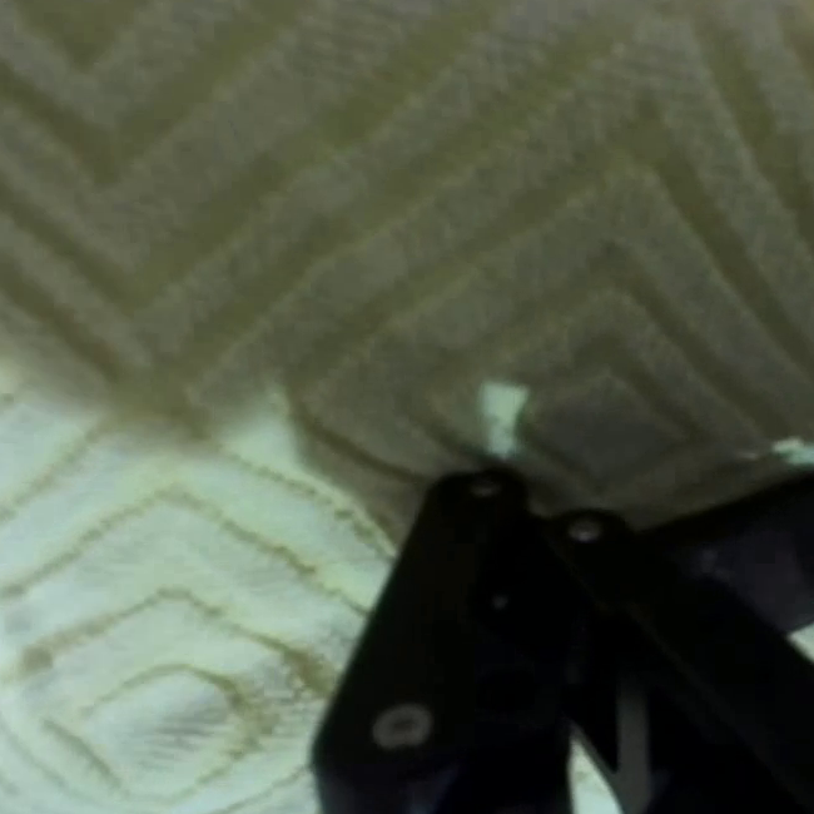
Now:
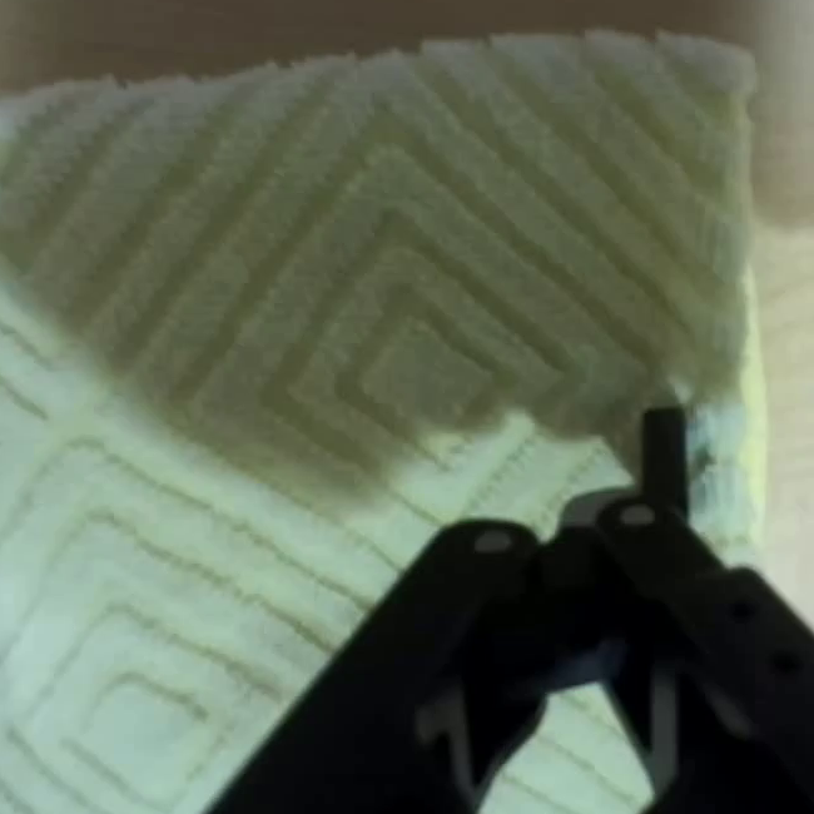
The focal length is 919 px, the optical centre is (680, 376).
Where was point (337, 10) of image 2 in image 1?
out of view
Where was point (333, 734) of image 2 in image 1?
on the gripper
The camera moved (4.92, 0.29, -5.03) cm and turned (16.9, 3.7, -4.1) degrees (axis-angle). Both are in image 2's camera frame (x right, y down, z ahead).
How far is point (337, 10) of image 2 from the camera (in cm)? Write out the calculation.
Same point in image 1: out of view, so can't triangulate
Depth by eye ≈ 18.8 cm
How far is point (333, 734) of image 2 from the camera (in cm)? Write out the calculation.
Same point in image 1: it moves with the camera, so can't triangulate
Depth by eye ≈ 8.1 cm
